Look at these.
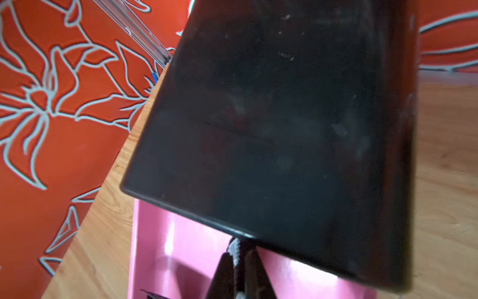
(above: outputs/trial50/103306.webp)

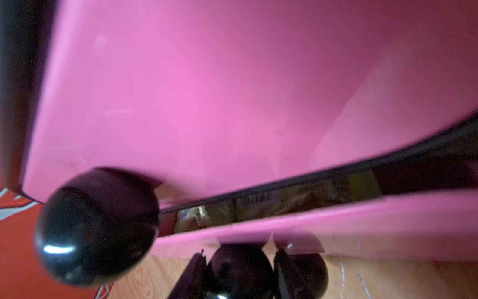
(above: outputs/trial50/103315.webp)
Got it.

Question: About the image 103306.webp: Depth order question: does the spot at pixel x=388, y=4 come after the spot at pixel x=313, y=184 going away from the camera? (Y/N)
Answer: Y

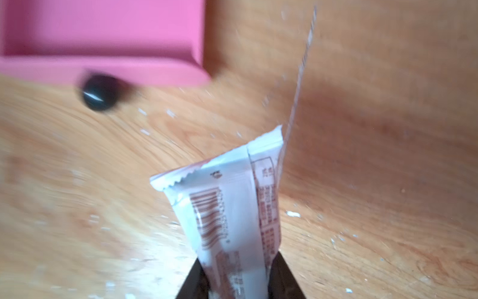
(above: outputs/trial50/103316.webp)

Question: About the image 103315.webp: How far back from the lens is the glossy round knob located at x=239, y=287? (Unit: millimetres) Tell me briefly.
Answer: About 76 mm from the camera.

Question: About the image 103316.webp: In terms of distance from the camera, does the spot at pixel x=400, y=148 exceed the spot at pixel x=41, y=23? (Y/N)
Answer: N

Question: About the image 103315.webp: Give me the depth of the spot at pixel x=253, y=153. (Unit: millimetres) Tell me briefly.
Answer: Estimated at 53 mm.

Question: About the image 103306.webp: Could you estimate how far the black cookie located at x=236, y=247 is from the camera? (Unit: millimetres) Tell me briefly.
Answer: Roughly 100 mm from the viewpoint.

